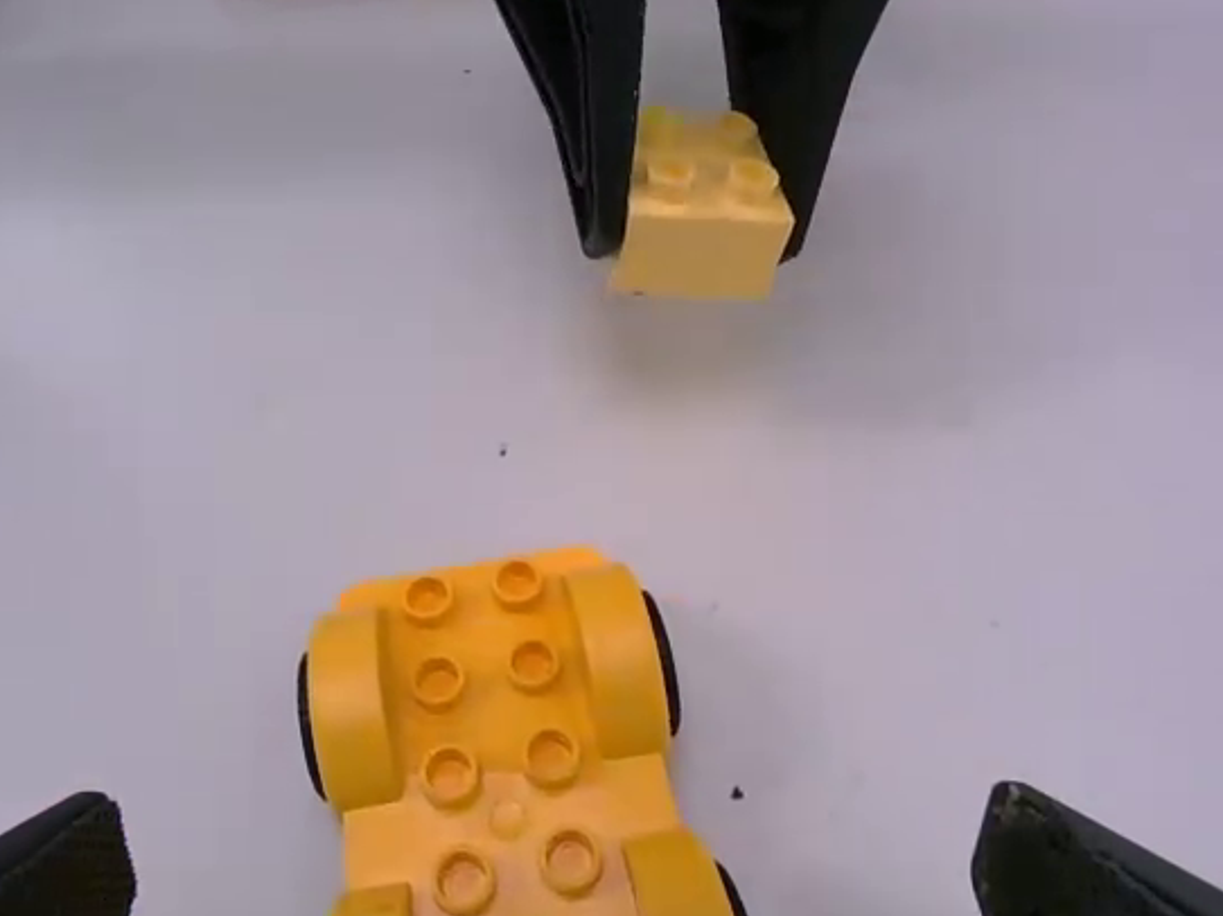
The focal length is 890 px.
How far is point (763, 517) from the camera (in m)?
0.189
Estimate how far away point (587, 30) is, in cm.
14.9
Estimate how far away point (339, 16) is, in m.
0.329
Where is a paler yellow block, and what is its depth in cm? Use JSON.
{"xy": [711, 222], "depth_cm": 16.2}
